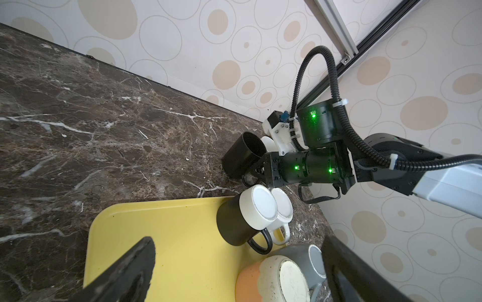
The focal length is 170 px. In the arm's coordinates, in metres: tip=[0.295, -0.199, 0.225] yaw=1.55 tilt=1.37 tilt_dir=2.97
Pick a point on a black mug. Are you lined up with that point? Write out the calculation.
Black mug: at (245, 215)
Where the gripper would land if it went straight down: below the picture
Gap right in the picture ≈ 0.119 m
Gap up in the picture ≈ 0.119 m
Picture right, in the arm's axes = (cos(yaw), sin(yaw)) = (cos(1.55), sin(1.55)) = (0.021, 1.000)
Picture up, in the arm's axes = (-sin(yaw), cos(yaw)) = (-1.000, 0.021)
Move = gap right · picture right + gap up · picture up = 0.119 · (0.021, 1.000) + 0.119 · (-1.000, 0.021) = (-0.117, 0.121) m
Target = tip + move = (0.295, -0.199) + (-0.117, 0.121) = (0.178, -0.078) m
Length of the move = √((-0.117)² + 0.121²) = 0.168 m
Lined up (within 0.02 m)? 0.168 ≥ 0.02, so no
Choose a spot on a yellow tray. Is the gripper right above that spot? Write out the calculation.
Yellow tray: at (199, 264)
Where the gripper would land if it went straight down: below the picture
Gap right in the picture ≈ 0.081 m
Gap up in the picture ≈ 0.060 m
Picture right, in the arm's axes = (cos(yaw), sin(yaw)) = (cos(1.55), sin(1.55)) = (0.021, 1.000)
Picture up, in the arm's axes = (-sin(yaw), cos(yaw)) = (-1.000, 0.021)
Move = gap right · picture right + gap up · picture up = 0.081 · (0.021, 1.000) + 0.060 · (-1.000, 0.021) = (-0.058, 0.082) m
Target = tip + move = (0.295, -0.199) + (-0.058, 0.082) = (0.237, -0.117) m
Length of the move = √((-0.058)² + 0.082²) = 0.100 m
Lined up (within 0.02 m)? 0.100 ≥ 0.02, so no
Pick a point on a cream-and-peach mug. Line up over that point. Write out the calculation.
Cream-and-peach mug: at (272, 280)
Where the gripper would land if it went straight down: below the picture
Gap right in the picture ≈ 0.158 m
Gap up in the picture ≈ 0.032 m
Picture right, in the arm's axes = (cos(yaw), sin(yaw)) = (cos(1.55), sin(1.55)) = (0.021, 1.000)
Picture up, in the arm's axes = (-sin(yaw), cos(yaw)) = (-1.000, 0.021)
Move = gap right · picture right + gap up · picture up = 0.158 · (0.021, 1.000) + 0.032 · (-1.000, 0.021) = (-0.029, 0.159) m
Target = tip + move = (0.295, -0.199) + (-0.029, 0.159) = (0.266, -0.040) m
Length of the move = √((-0.029)² + 0.159²) = 0.162 m
Lined up before moving (within 0.02 m)? 0.162 ≥ 0.02, so no
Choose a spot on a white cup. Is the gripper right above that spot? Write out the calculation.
White cup: at (285, 206)
Where the gripper would land if it went straight down: below the picture
Gap right in the picture ≈ 0.231 m
Gap up in the picture ≈ 0.173 m
Picture right, in the arm's axes = (cos(yaw), sin(yaw)) = (cos(1.55), sin(1.55)) = (0.021, 1.000)
Picture up, in the arm's axes = (-sin(yaw), cos(yaw)) = (-1.000, 0.021)
Move = gap right · picture right + gap up · picture up = 0.231 · (0.021, 1.000) + 0.173 · (-1.000, 0.021) = (-0.168, 0.235) m
Target = tip + move = (0.295, -0.199) + (-0.168, 0.235) = (0.127, 0.036) m
Length of the move = √((-0.168)² + 0.235²) = 0.289 m
Lined up (within 0.02 m)? 0.289 ≥ 0.02, so no
